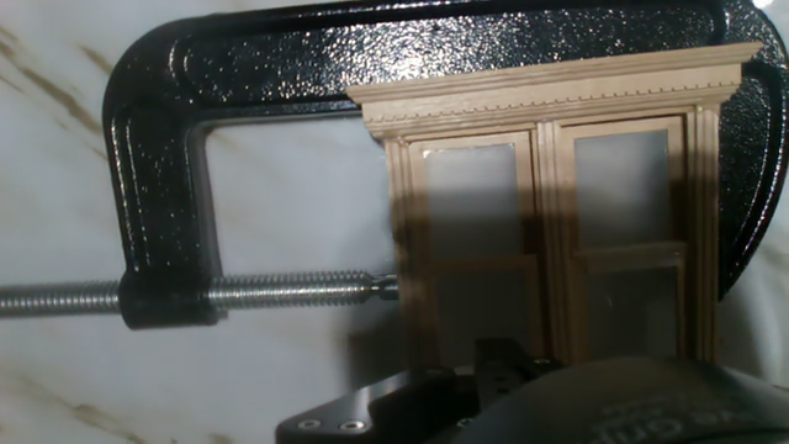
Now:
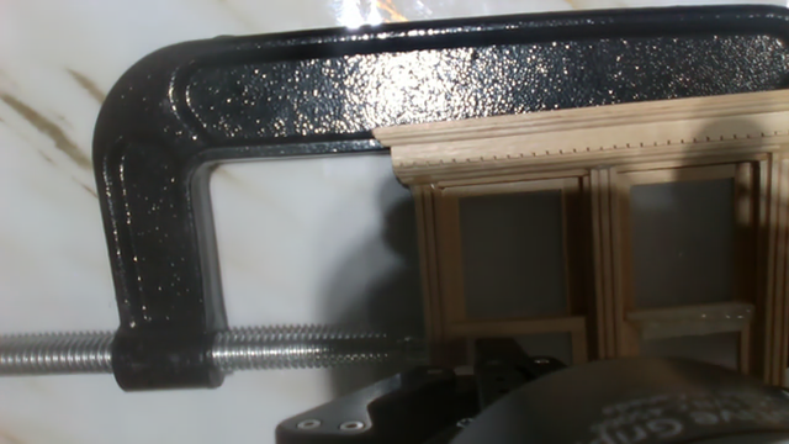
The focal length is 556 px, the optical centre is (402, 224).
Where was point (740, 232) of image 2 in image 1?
[673, 179]
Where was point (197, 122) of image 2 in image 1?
[194, 89]
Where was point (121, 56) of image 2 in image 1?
[127, 32]
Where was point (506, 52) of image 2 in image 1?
[463, 23]
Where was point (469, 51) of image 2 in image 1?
[430, 22]
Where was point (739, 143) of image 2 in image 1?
[665, 96]
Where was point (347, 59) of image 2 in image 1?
[324, 31]
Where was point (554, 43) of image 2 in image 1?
[504, 15]
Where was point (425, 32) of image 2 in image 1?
[391, 6]
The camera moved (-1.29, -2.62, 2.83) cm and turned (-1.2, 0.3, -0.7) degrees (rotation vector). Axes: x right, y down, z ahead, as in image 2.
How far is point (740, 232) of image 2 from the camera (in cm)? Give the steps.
In image 1: (673, 179)
Lens distortion: small
With the camera's turn undone = (673, 179) rotated by (1.2, -0.3, 0.7) degrees = (671, 171)
Shift in x = 671 − 740 = -69 px
Pixels from centre = 671 − 402 = 269 px
Depth = (focal length × move right − pixels from centre × move ahead) ÷ shift = (556 × (-1.29) − 269 × 2.83) ÷ (-69) = (-717.24 − 761.27) ÷ (-69) = -1478.51 ÷ (-69) = 21.4 cm
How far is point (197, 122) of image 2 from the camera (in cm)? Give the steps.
In image 1: (194, 89)
Lens distortion: small
With the camera's turn undone = (194, 89) rotated by (1.2, -0.3, 0.7) degrees = (191, 74)
Shift in y = 74 − 122 = -48 px
Pixels from centre = 74 − 224 = -150 px
Depth = (focal length × move down − pixels from centre × move ahead) ÷ shift = (556 × (-2.62) − (-150) × 2.83) ÷ (-48) = (-1456.72 − (-424.5)) ÷ (-48) = -1032.22 ÷ (-48) = 21.5 cm
